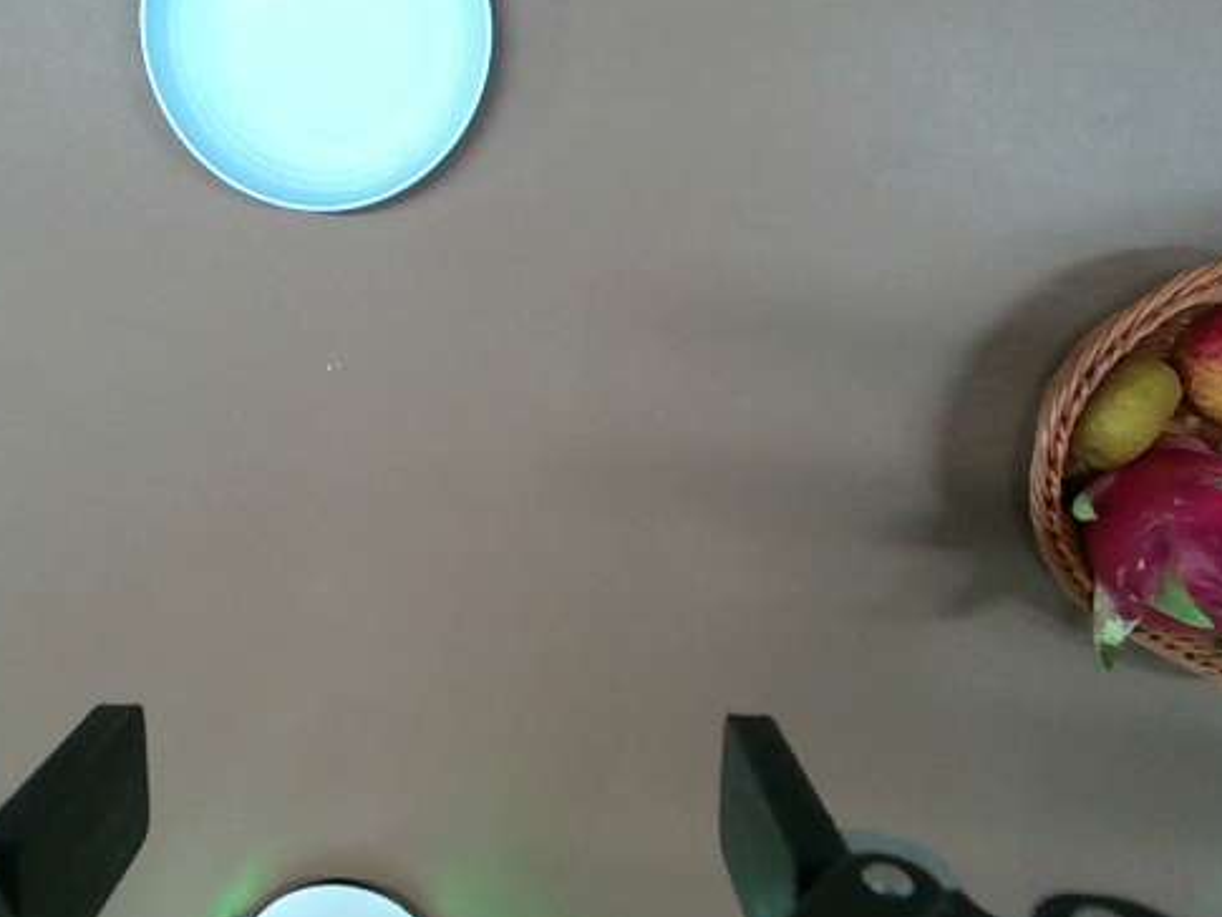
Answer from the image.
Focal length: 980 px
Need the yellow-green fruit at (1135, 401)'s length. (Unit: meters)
The actual length of the yellow-green fruit at (1135, 401) is close to 0.07 meters.

